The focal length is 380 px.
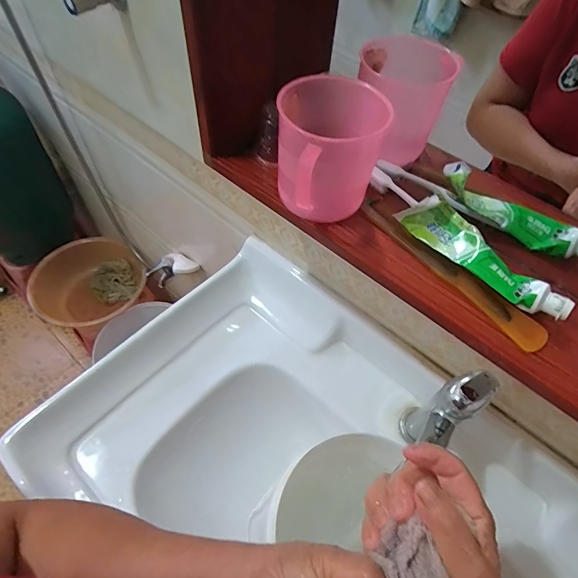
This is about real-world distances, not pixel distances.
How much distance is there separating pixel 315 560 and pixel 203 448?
1.127 ft

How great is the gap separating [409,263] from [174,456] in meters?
0.429

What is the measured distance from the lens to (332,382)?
615 mm

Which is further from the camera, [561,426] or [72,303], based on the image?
[72,303]

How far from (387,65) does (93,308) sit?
1194 mm

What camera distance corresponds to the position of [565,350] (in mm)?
304

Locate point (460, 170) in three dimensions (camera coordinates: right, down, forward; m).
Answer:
(0.167, -0.116, 0.375)

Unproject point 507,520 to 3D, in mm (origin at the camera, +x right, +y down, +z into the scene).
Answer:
(299, 318, 527)

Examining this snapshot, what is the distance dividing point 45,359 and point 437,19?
6.203 feet

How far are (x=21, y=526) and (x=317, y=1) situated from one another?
54.3 cm

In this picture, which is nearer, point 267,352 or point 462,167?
point 462,167

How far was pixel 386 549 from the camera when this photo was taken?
259 mm

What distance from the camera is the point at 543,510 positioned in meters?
0.507

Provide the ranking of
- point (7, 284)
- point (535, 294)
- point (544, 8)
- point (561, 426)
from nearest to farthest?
point (535, 294), point (561, 426), point (544, 8), point (7, 284)

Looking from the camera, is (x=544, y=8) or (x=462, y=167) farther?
(x=544, y=8)

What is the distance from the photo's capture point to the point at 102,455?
0.521 m

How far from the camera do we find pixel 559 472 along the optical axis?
0.503 metres

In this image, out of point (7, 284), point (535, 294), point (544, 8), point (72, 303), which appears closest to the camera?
point (535, 294)

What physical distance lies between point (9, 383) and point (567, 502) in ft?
5.338

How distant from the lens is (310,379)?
2.024ft

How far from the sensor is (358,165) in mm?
322

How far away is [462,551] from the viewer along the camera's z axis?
0.237 meters

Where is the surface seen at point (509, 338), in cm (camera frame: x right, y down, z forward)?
(17.5, 4.0, 30.5)
